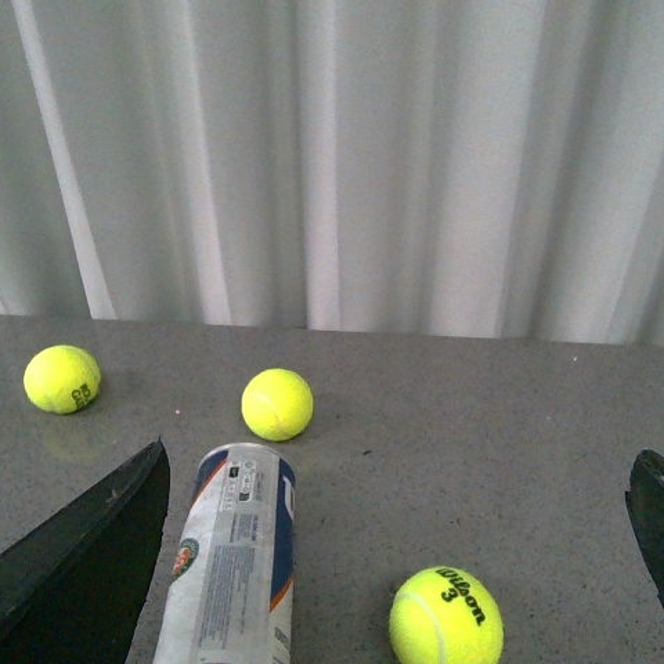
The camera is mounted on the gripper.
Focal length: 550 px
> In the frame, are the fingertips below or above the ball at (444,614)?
Above.
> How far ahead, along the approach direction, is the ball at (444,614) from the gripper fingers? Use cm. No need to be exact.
11 cm.
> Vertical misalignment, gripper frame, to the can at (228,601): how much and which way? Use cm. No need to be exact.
Down: 19 cm.
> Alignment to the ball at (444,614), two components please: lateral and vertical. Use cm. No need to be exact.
Right: 5 cm and down: 22 cm.
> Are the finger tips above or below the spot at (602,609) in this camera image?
Above.
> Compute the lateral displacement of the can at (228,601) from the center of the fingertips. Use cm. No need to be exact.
Left: 7 cm.
